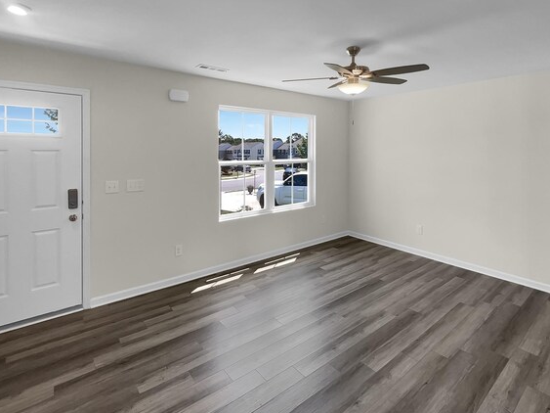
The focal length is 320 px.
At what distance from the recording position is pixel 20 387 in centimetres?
220

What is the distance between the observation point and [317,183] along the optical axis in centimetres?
541

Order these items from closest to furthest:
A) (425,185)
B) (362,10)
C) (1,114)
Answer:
1. (362,10)
2. (1,114)
3. (425,185)

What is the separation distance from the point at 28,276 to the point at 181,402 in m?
2.04

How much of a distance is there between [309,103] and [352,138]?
115cm

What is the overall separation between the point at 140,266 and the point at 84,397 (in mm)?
1665

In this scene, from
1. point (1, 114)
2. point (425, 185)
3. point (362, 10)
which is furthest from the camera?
point (425, 185)

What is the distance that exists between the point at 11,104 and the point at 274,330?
3.02 meters

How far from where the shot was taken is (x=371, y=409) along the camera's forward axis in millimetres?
1939

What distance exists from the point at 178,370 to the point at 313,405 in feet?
3.31

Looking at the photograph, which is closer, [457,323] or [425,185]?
[457,323]

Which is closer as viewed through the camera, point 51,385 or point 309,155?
point 51,385

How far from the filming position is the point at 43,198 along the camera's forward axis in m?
3.05

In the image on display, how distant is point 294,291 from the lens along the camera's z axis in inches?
144

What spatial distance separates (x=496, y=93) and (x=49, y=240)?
522cm

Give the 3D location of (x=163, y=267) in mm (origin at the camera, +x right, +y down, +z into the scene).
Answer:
(-1310, 723, 3807)

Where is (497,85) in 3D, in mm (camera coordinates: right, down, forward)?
(2733, -1477, 3842)

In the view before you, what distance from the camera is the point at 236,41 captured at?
2.75 metres

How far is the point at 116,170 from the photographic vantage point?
3.42 m

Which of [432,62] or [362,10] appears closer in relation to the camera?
[362,10]

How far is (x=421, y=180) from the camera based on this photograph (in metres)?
4.79

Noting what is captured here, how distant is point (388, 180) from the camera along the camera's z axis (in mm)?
5259

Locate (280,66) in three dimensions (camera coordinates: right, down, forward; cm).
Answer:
(7, -150, 344)
